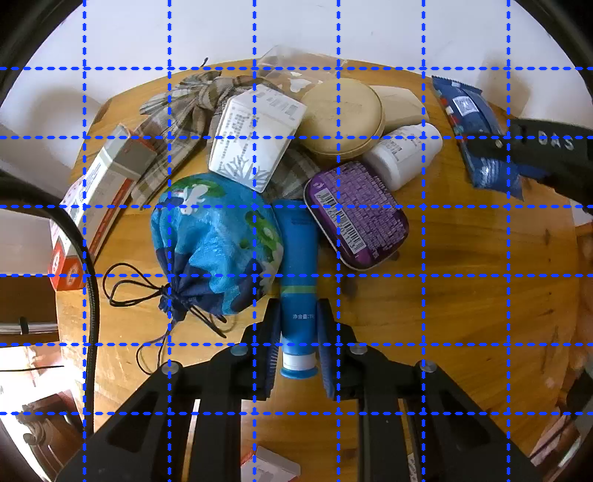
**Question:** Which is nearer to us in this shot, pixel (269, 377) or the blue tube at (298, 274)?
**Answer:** Pixel (269, 377)

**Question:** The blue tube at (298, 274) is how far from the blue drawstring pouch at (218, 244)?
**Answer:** 1.7in

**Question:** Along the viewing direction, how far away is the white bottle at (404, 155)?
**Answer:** 4.5in

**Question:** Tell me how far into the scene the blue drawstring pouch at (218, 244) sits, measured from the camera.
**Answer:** 3.6in

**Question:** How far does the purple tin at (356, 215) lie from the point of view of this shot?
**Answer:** 4.3in

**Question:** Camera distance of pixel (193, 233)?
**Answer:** 3.7in

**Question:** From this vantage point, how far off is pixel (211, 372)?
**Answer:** 2.4in

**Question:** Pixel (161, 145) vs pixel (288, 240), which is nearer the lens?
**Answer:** Pixel (288, 240)

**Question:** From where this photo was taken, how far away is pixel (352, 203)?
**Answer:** 4.4in

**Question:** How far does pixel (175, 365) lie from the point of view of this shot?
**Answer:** 2.5in

